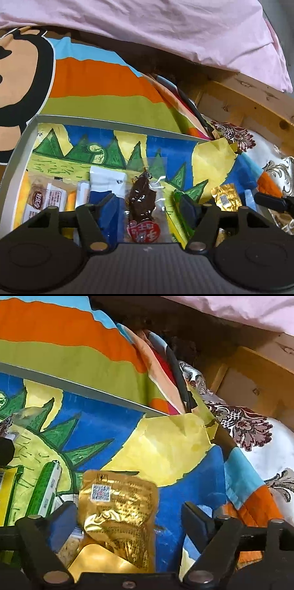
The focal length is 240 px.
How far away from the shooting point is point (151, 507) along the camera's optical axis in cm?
17.8

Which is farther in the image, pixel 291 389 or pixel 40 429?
pixel 291 389

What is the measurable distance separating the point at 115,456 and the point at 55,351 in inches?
6.75

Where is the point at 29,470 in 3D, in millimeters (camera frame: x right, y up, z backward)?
(-102, -24, -197)

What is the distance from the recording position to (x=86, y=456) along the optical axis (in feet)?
0.768

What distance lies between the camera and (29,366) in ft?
0.911

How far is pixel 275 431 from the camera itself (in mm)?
275

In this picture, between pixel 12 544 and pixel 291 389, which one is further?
pixel 291 389

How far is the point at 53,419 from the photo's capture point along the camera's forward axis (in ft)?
0.835

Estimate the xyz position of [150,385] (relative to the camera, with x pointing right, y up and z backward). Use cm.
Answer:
(0.5, 8.0, -34.1)

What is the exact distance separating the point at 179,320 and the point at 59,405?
0.550 metres

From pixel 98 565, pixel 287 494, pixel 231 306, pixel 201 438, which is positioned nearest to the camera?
pixel 98 565

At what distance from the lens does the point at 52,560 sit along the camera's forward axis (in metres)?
0.061

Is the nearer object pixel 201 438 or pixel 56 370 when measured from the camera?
pixel 201 438

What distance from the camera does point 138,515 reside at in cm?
16.6

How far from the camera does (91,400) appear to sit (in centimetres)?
27.1

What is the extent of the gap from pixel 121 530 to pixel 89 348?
265 millimetres

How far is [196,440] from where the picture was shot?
263mm

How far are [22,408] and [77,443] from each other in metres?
0.081

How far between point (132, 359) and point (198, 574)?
1.156 ft

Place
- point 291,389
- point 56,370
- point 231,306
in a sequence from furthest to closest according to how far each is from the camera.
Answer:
point 231,306, point 291,389, point 56,370

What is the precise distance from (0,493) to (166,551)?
136mm

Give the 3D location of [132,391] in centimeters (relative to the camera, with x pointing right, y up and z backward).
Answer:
(-2.0, 7.1, -33.4)
